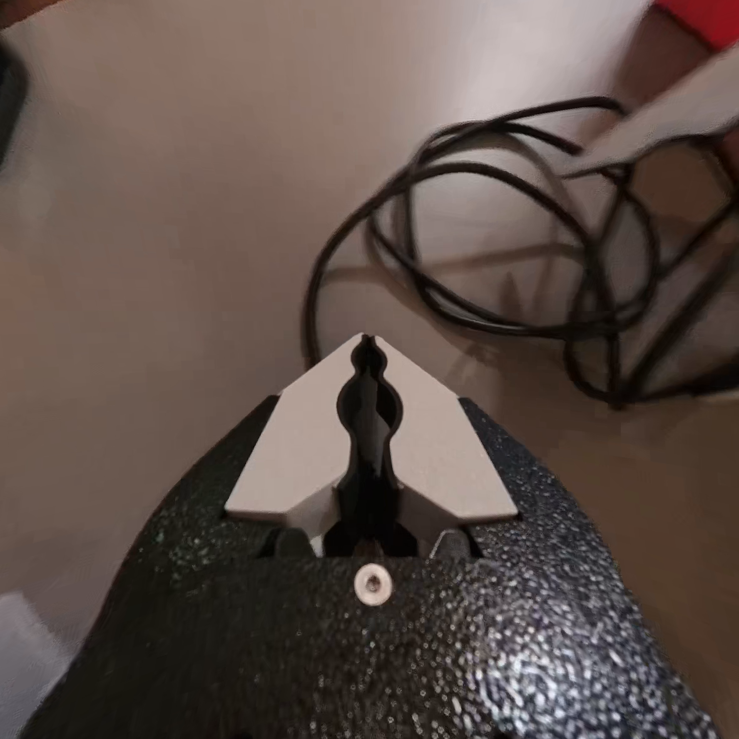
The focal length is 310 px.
Query: So how far away from us is the spot at <335, 107> in this picture? [centimetres] Answer in JSON.
Result: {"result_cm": 18.4}
Query: Which one's nearer, the spot at <637, 149> or the spot at <248, 463>? Answer in JSON.
Result: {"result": "spot at <248, 463>"}
Query: From this vantage point, how far off is the spot at <32, 660>? [centimetres] Answer in JSON.
Result: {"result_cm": 11.5}
Query: Please tell me whether the spot at <378, 482> or the spot at <285, 414> is farther from the camera. Answer in JSON.
Result: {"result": "spot at <378, 482>"}
Query: Does the spot at <261, 59> fall at a range of less than 30 cm from the camera? Answer in JSON.
Result: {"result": true}
Query: Kindly provide the distance between the spot at <32, 660> and the spot at <637, 149>. [centimetres] Answer in JSON.
Result: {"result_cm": 29.7}
